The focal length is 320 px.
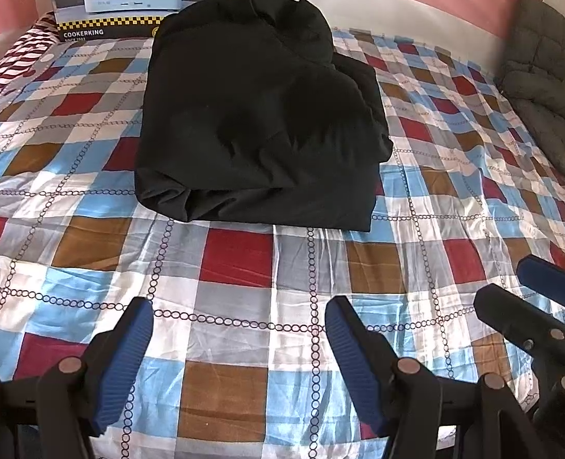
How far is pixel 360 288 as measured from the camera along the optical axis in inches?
13.31

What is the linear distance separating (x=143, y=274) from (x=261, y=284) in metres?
0.115

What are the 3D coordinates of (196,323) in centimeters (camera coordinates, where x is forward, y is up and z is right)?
(26.6, -8.4, -7.5)

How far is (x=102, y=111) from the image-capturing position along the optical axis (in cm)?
42.2

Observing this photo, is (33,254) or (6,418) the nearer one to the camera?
(6,418)

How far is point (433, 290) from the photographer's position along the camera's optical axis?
346 mm

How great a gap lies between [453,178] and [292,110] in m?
0.343

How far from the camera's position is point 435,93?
71.9 cm

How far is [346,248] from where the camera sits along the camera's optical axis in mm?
364

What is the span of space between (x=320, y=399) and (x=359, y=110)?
0.271 metres

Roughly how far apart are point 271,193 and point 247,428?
9.12 inches

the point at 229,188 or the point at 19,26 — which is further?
the point at 19,26

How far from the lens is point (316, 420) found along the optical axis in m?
0.237

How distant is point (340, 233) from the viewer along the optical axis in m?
0.376

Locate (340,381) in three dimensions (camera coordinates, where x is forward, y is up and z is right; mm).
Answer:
(261, -136, 56)

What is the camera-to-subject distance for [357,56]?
0.726 m

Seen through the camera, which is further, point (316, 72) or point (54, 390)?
point (316, 72)

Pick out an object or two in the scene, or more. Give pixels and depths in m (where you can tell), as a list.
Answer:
- grey cushion (542, 69)
- checked bedsheet (242, 276): 0.306 m
- large black garment (263, 110): 0.300 m
